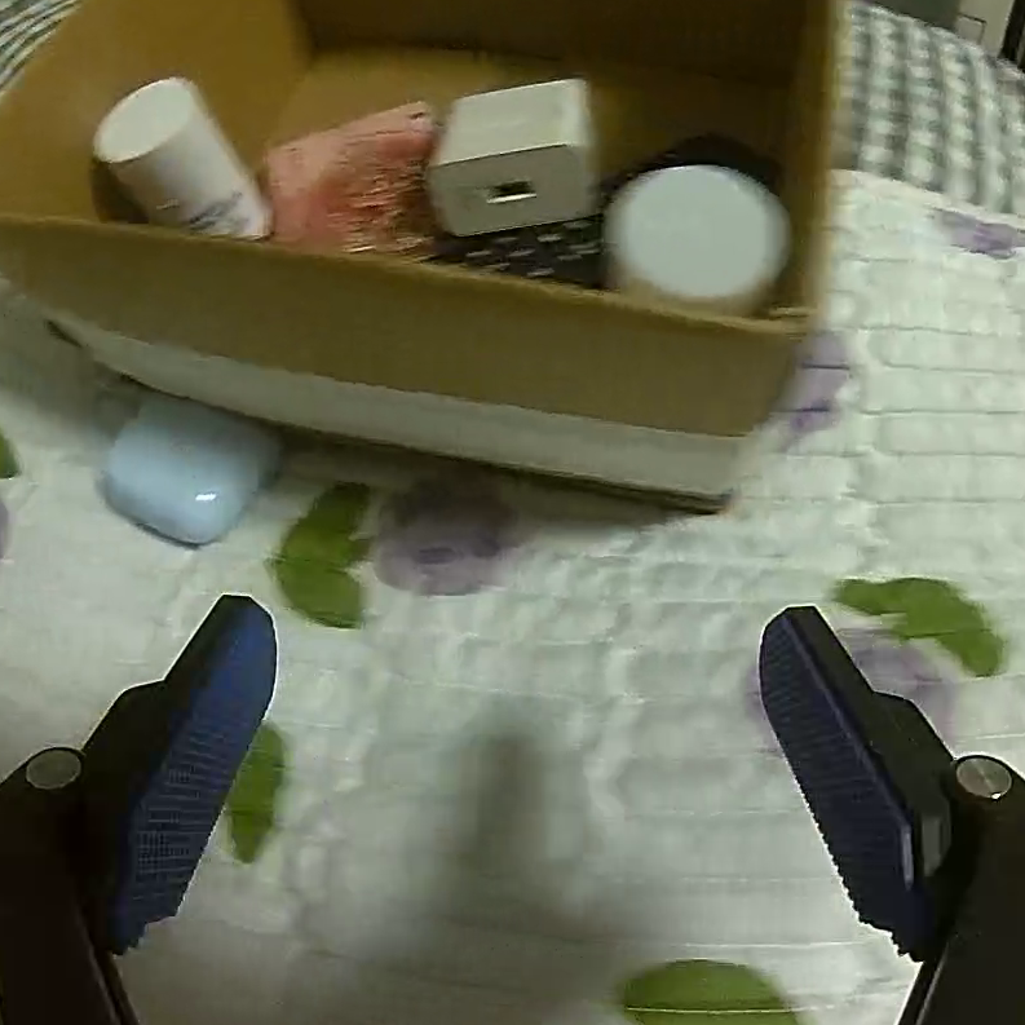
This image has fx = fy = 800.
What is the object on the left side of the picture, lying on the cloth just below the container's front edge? It is a small, glossy, pale blue case with rounded corners.
What's the range from the camera to the white bottle at <180, 157>? Roughly is fine. Measured from the camera, the white bottle at <180, 157> is 22 cm away.
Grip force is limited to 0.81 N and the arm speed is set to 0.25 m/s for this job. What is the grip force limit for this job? The grip force limit is 0.81 N.
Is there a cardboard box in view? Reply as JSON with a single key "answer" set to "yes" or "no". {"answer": "yes"}
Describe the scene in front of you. An open cardboard box holding several small items, including white containers, a white power adapter and a pink packet, sits on a pale quilted cloth with purple flowers and green leaves. A small pale blue case lies on the cloth in front of the box. Your two gripper fingers, with dark blue pads, are open in the foreground.
is the white adapter at <515, 153> thinner than 2 cm across No
